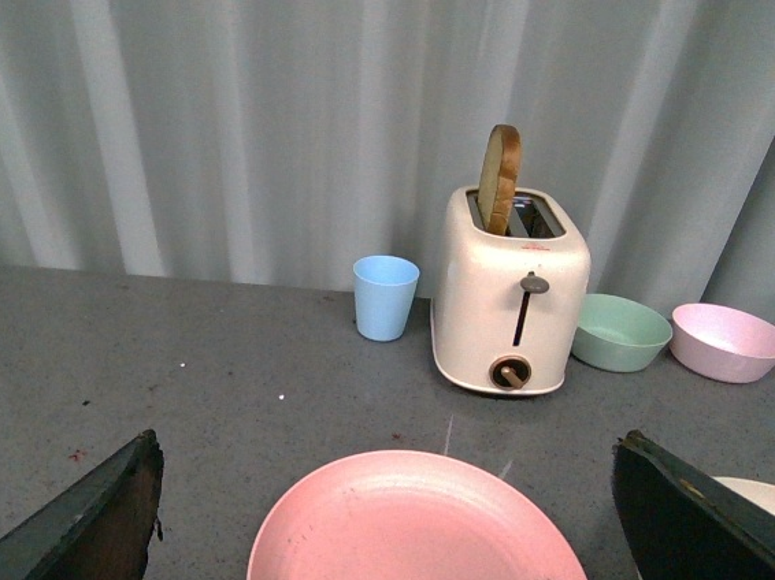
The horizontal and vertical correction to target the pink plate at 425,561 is 5.6 cm to the right and 27.2 cm down.
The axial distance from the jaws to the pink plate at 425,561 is 18.5 cm.
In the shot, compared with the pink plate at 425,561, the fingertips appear higher.
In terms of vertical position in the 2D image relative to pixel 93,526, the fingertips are further up.
